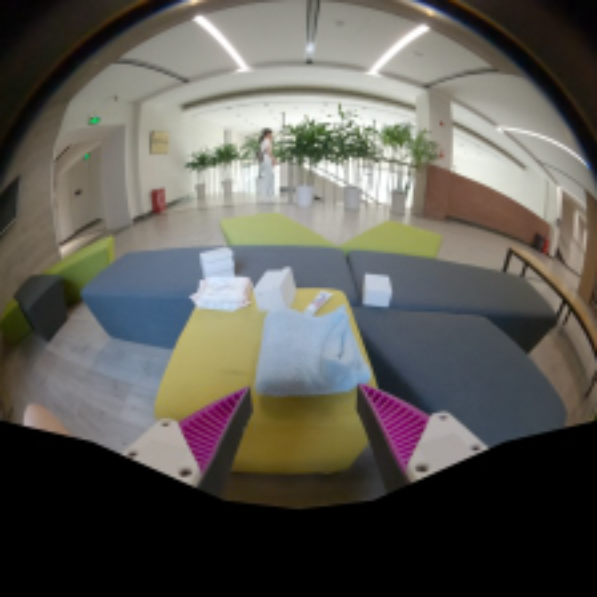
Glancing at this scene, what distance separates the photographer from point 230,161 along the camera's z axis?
5399 millimetres

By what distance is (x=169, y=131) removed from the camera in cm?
410.2

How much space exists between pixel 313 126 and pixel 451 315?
397.4 cm

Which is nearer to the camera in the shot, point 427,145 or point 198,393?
point 198,393

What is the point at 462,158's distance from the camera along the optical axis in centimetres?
410.0

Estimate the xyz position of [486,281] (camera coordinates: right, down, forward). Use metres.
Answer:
(0.916, -0.082, 0.856)

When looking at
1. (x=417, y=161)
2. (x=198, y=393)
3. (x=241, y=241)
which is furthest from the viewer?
(x=417, y=161)

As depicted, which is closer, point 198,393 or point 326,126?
point 198,393

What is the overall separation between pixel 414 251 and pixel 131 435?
1.614 m

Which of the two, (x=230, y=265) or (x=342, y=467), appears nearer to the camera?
(x=342, y=467)

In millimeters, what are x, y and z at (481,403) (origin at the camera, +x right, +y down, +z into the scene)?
(413, 240, 357)

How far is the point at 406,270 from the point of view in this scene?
0.904 metres

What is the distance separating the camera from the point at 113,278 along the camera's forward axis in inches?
33.61

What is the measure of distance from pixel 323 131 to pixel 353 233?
209.6cm

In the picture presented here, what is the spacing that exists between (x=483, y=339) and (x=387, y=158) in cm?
433.9

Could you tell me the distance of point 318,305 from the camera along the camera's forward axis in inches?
22.73

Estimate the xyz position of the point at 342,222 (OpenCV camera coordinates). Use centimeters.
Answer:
(62.5, -108.3, 319.2)

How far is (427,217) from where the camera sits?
159.90 inches

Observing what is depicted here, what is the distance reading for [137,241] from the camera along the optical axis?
9.241ft

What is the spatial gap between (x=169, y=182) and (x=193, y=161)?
1.075 meters

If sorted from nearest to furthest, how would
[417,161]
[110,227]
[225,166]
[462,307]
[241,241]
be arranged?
[462,307], [241,241], [417,161], [110,227], [225,166]

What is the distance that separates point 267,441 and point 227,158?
22.019ft

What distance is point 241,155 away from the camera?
541.4 centimetres
